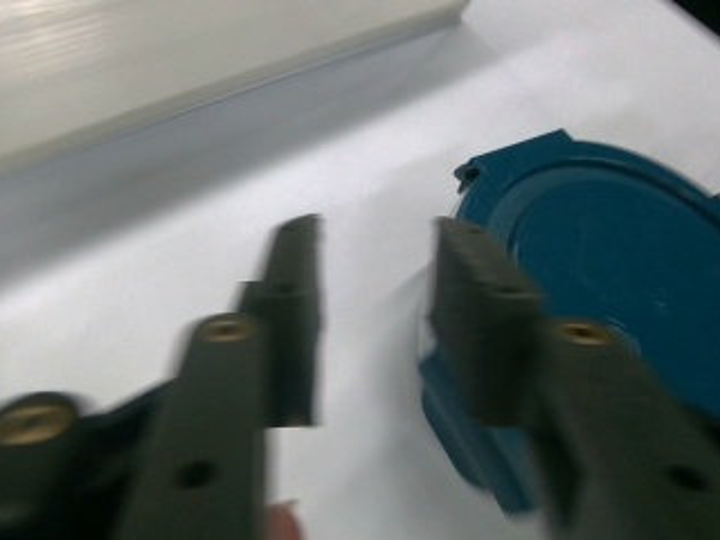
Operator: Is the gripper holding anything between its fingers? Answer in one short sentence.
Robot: No, the gripper's fingers are open with nothing held between them.
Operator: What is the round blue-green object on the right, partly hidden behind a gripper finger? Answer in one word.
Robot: Container
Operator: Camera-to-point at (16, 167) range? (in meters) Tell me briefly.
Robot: I'd estimate 0.187m.
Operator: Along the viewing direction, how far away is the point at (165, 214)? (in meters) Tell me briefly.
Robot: It's about 0.205m away.
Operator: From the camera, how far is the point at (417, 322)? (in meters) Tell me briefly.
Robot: Depth: 0.216m.
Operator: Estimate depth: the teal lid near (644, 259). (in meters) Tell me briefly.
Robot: Roughly 0.173m.
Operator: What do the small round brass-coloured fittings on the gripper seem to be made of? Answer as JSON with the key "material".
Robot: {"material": "metal"}
